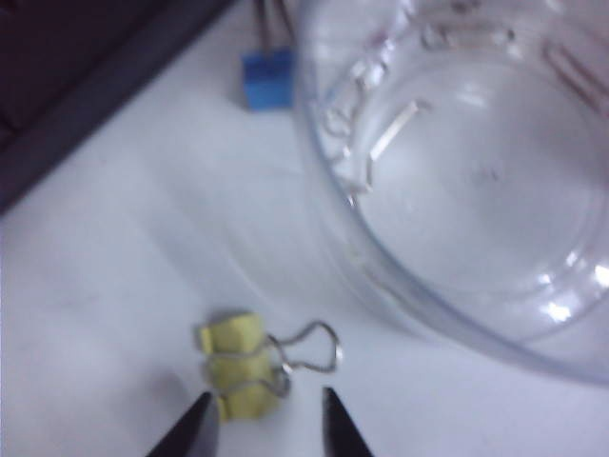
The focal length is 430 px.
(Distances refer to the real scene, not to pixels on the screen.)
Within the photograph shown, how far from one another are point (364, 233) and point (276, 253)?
0.027 m

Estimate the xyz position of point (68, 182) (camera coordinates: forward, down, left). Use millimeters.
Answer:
(135, -15, 76)

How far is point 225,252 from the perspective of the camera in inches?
5.12

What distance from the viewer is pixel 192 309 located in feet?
0.419

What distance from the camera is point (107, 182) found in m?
0.135

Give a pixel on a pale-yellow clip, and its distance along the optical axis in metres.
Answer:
(240, 367), 0.121 metres

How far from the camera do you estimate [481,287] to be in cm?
12.5

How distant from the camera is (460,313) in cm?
12.4

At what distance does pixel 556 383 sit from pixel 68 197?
154 mm

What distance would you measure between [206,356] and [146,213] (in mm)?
47

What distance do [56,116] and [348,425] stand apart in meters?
0.112

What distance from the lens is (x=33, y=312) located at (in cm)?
12.9

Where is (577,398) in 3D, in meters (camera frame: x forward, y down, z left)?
(0.120, 0.047, -0.073)

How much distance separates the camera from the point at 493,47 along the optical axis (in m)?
0.135

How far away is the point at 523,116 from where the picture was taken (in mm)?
132
